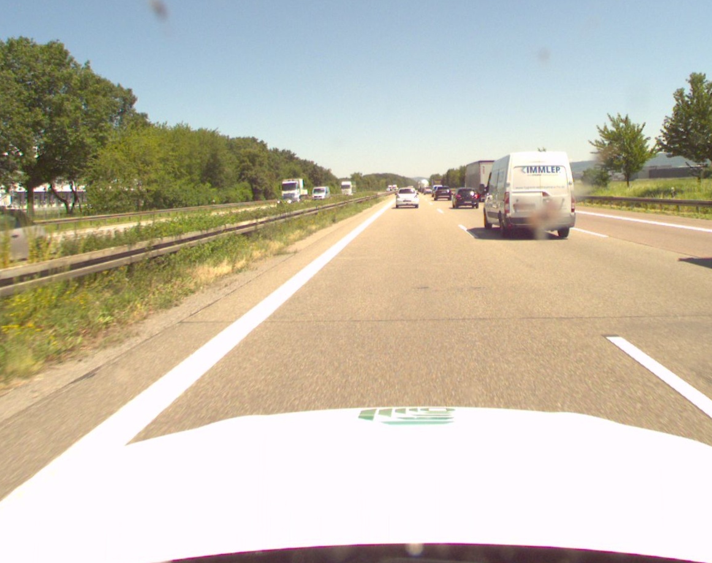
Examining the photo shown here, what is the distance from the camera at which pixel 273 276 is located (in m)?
10.5

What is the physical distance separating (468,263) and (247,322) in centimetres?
542

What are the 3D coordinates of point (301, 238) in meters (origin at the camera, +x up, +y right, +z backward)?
(1.30, -1.57, -17.90)

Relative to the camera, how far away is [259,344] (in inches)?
234

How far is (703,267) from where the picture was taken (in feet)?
33.1

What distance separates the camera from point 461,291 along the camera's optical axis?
8.51m

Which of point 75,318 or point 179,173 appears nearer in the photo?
point 75,318

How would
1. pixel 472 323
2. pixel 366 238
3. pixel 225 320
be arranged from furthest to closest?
pixel 366 238
pixel 225 320
pixel 472 323

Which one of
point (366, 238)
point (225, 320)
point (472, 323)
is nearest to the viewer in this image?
point (472, 323)

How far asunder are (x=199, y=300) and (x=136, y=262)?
171 centimetres

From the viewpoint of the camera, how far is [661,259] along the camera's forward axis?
11344mm

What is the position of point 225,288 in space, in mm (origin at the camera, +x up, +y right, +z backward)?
(-60, -2013, -9611)

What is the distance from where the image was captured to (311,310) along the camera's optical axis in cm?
752

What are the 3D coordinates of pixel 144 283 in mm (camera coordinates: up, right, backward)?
(25, -3066, -9064)

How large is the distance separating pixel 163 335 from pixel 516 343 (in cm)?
351

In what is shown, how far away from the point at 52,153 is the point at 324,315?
203 feet

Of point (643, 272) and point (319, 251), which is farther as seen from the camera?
point (319, 251)

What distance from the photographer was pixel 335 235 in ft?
61.2

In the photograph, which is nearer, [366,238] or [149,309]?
[149,309]

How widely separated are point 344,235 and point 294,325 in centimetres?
1197

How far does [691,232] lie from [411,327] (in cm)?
1459

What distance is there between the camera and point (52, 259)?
7.50 metres

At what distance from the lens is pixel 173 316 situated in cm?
771
